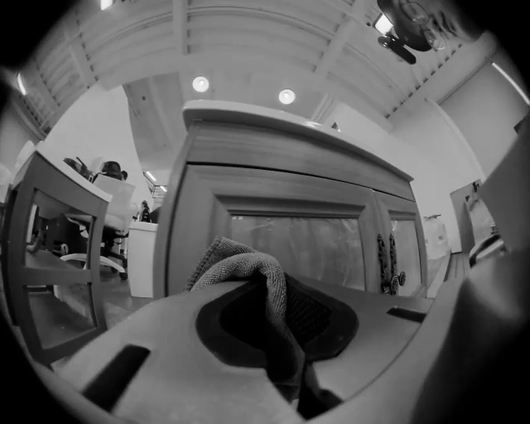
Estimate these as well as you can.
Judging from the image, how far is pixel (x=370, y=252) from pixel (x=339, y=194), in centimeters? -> 9.0
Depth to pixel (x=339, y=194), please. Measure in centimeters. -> 15.2
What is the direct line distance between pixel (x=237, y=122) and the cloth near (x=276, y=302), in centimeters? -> 19.8
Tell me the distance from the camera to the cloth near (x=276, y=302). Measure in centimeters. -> 7.8
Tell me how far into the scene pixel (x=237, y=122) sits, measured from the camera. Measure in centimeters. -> 14.1
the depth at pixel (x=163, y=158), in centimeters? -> 564.8
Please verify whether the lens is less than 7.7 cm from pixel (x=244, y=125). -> No
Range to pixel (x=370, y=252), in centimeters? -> 14.1
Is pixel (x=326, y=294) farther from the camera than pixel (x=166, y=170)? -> No
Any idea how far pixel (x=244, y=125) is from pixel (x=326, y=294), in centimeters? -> 19.4
